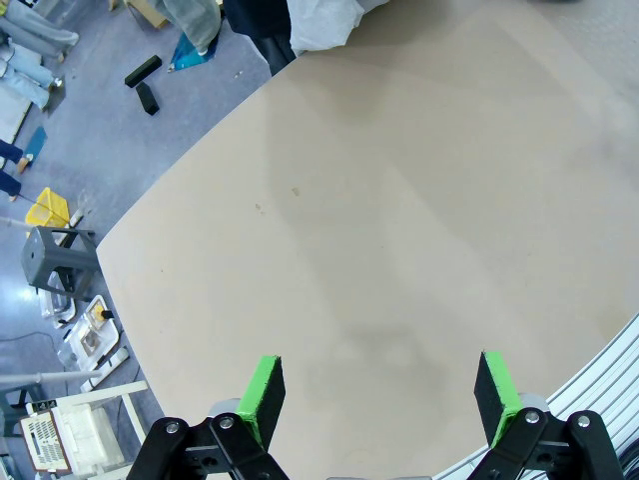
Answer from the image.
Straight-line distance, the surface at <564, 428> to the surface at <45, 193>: 2506 millimeters.
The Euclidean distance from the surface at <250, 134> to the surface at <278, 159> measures 71 millimeters.
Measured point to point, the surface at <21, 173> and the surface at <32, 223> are 974 millimeters apart.
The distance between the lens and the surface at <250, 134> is 525 millimeters.
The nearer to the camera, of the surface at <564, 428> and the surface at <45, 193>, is the surface at <564, 428>.
